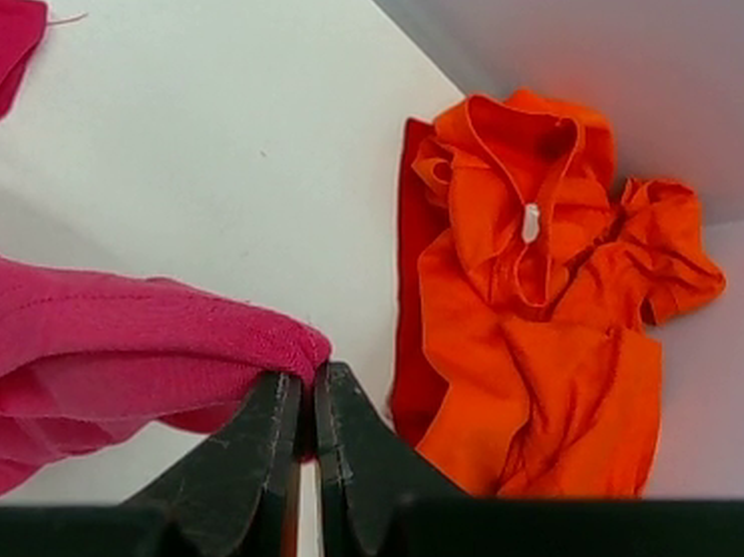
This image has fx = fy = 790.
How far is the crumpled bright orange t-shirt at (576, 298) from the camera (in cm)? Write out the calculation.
True size ≈ 24.5 cm
Opposite edges: (401, 288), (701, 306)
Size in pixels = sqrt((701 - 401)^2 + (306 - 288)^2) = 301 px
Distance from the camera = focal length * true size / size in pixels = 790 * 24.5 / 301 = 64.3 cm
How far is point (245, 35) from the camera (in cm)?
55.8
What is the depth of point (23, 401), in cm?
17.9
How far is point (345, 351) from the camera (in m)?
0.571
